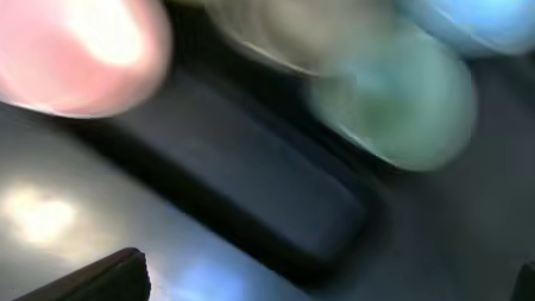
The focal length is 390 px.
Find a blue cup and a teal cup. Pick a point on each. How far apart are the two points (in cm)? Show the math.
Blue cup: at (479, 0), depth ≈ 23.6 cm
Teal cup: at (396, 94), depth ≈ 23.4 cm
Difference across the image ≈ 7.8 cm
Depth difference = 23.6 − 23.4 = 0.2 cm
Distance = √(difference across the image² + depth difference²) = √(7.8² + 0.2²) = 7.8 cm
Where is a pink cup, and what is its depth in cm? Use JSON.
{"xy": [51, 30], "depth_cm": 18.1}
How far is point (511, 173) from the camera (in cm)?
34.7
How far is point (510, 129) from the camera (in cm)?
34.3
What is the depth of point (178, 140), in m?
0.275
